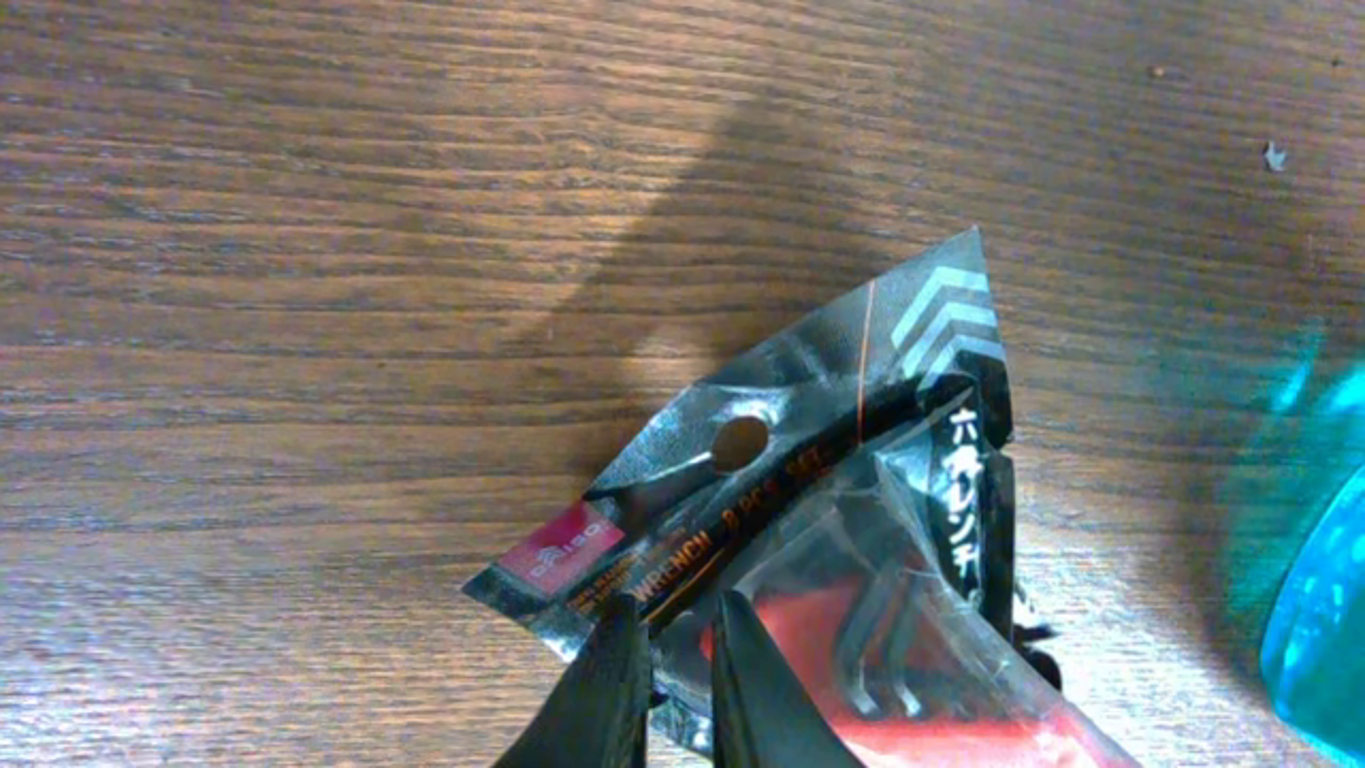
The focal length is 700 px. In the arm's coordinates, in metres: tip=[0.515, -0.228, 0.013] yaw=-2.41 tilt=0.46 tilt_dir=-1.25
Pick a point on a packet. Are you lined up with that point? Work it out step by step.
Packet: pixel (849, 523)
Where the gripper would land: (664, 603)
Error right in the image ≈ 0.026 m
Error up in the image ≈ 0.014 m
Image right, in the arm's axes = (cos(yaw), sin(yaw)) = (cos(-2.41), sin(-2.41)) = (-0.744, -0.668)
Image up, in the arm's axes = (-sin(yaw), cos(yaw)) = (0.668, -0.744)
Move = error right · image right + error up · image up = 0.026 · (-0.744, -0.668) + 0.014 · (0.668, -0.744) = (-0.010, -0.028) m
New position = tip + move = (0.515, -0.228) + (-0.010, -0.028) = (0.505, -0.256) m
Distance to move = √((-0.010)² + (-0.028)²) = 0.030 m
Lined up (within 0.02 m)? 0.030 ≥ 0.02, so no
